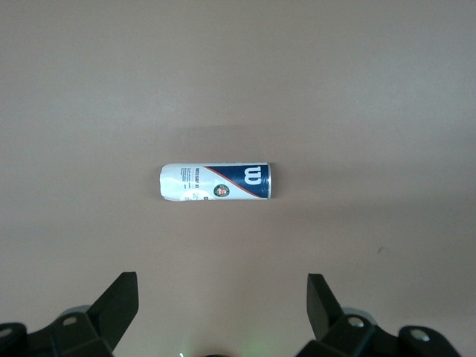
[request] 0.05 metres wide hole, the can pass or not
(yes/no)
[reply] no
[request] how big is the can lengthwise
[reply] 0.21 metres
